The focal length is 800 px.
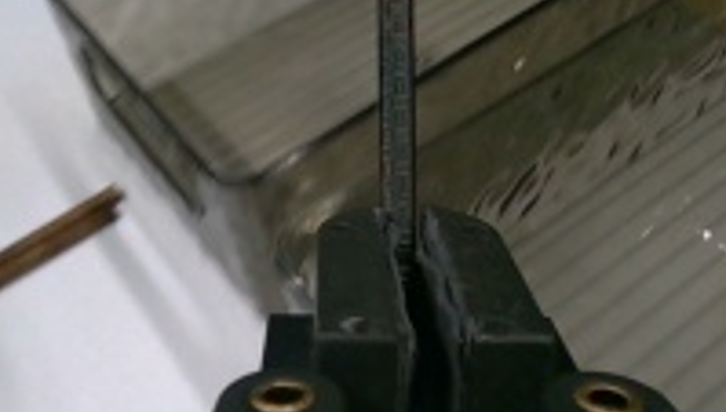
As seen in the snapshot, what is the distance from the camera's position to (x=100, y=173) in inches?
12.94

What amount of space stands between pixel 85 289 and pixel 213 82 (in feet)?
0.384

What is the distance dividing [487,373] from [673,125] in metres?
0.267

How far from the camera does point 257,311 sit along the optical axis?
272 millimetres

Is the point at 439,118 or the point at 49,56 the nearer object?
the point at 439,118

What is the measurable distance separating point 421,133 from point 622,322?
0.091 meters

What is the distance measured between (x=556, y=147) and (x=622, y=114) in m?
0.032

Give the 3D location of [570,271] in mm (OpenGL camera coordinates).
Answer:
(71, -23, -275)

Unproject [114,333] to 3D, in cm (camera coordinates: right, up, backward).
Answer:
(-8.8, -4.5, -27.5)

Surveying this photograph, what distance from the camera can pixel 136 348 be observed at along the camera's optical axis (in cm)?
27.0

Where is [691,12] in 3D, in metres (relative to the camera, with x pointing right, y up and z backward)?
(0.106, 0.063, -0.264)

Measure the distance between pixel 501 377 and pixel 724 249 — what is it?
0.233 m

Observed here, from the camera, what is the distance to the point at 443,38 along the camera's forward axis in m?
0.363

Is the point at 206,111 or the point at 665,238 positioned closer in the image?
the point at 665,238

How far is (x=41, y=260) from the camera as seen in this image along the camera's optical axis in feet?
0.975

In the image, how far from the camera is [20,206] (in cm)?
32.0

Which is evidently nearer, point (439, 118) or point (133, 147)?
point (439, 118)

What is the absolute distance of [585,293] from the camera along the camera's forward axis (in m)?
0.269

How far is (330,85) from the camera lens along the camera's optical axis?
13.74 inches

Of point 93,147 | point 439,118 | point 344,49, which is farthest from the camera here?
point 344,49

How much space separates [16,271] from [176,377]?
0.083 m

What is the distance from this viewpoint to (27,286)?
0.958 ft

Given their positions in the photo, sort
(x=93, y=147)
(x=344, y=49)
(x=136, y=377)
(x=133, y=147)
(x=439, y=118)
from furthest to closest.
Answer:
1. (x=344, y=49)
2. (x=93, y=147)
3. (x=133, y=147)
4. (x=136, y=377)
5. (x=439, y=118)
